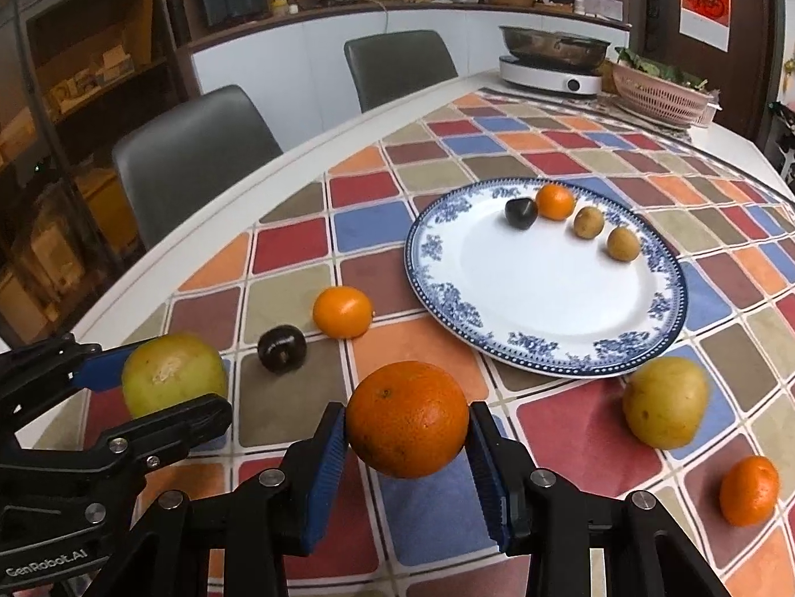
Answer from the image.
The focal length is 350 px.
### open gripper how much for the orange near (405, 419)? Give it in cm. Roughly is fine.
about 4cm

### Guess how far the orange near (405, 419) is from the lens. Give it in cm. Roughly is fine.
about 10cm

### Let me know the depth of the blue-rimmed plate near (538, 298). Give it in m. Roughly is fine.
about 0.22m

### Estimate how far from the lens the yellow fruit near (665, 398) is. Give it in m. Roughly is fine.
about 0.13m

